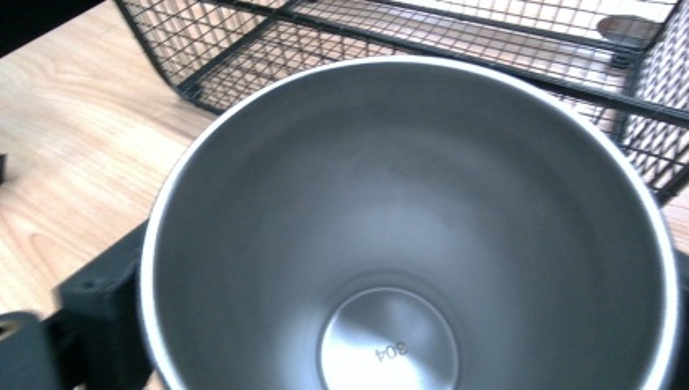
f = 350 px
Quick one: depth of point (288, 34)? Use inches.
13.7 inches.
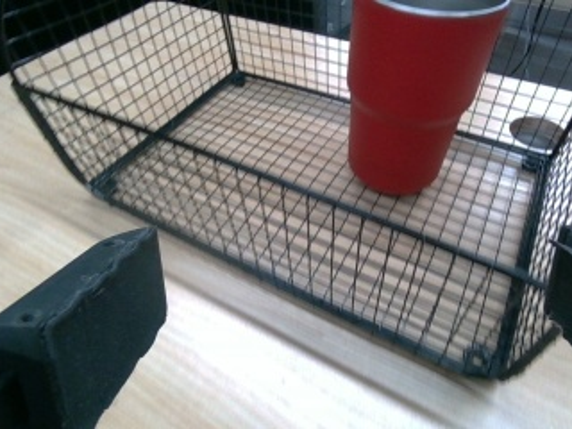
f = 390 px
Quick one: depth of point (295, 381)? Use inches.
8.4 inches.
